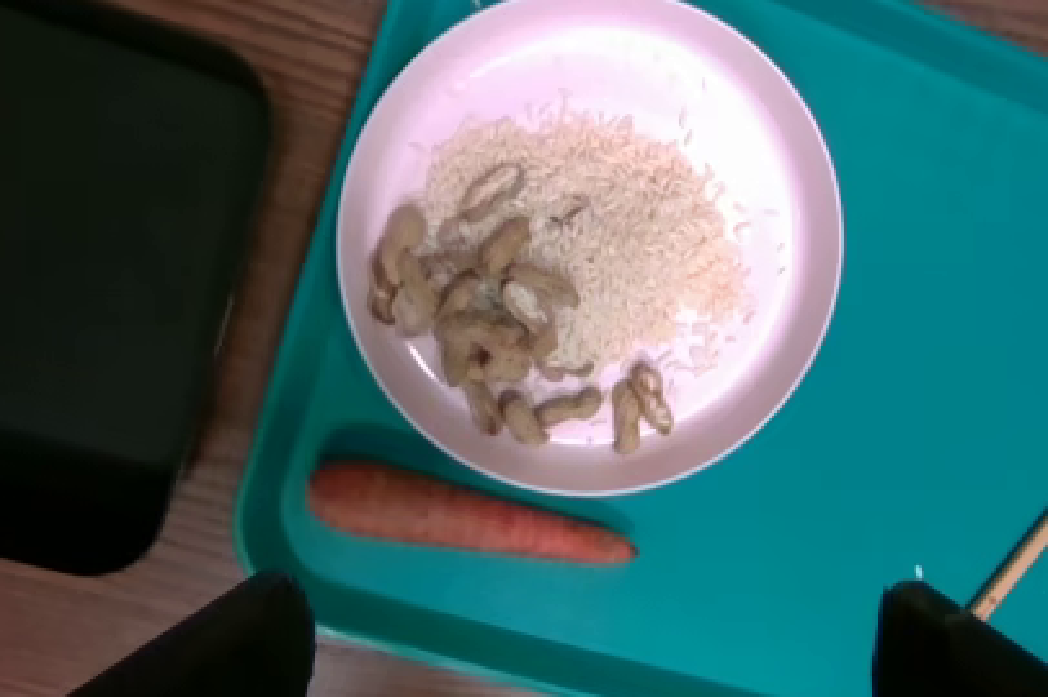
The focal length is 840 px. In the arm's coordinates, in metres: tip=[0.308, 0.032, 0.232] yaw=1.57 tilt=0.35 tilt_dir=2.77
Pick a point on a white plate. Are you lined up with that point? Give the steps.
White plate: pixel (589, 47)
Where the gripper would land: (516, 334)
Offset right in the picture: about 0.028 m
Offset up in the picture: about 0.103 m
Picture right, in the arm's axes = (cos(yaw), sin(yaw)) = (cos(1.57), sin(1.57)) = (0.001, 1.000)
Picture up, in the arm's axes = (-sin(yaw), cos(yaw)) = (-1.000, 0.001)
Move = offset right * picture right + offset up * picture up = 0.028 * (0.001, 1.000) + 0.103 * (-1.000, 0.001) = (-0.103, 0.028) m
Target = tip + move = (0.308, 0.032) + (-0.103, 0.028) = (0.205, 0.060) m
Length of the move = sqrt((-0.103)^2 + 0.028^2) = 0.107 m
Lined up (within 0.02 m)? 0.107 >= 0.02, so no
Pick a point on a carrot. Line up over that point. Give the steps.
Carrot: pixel (372, 499)
Where the gripper would land: (516, 334)
Offset right in the picture: about -0.052 m
Offset up in the picture: about -0.061 m
Picture right, in the arm's axes = (cos(yaw), sin(yaw)) = (cos(1.57), sin(1.57)) = (0.001, 1.000)
Picture up, in the arm's axes = (-sin(yaw), cos(yaw)) = (-1.000, 0.001)
Move = offset right * picture right + offset up * picture up = -0.052 * (0.001, 1.000) + (-0.061) * (-1.000, 0.001) = (0.061, -0.052) m
Target = tip + move = (0.308, 0.032) + (0.061, -0.052) = (0.369, -0.020) m
Length of the move = sqrt(0.061^2 + (-0.052)^2) = 0.080 m
Lined up before the move (within 0.02 m)? 0.080 >= 0.02, so no
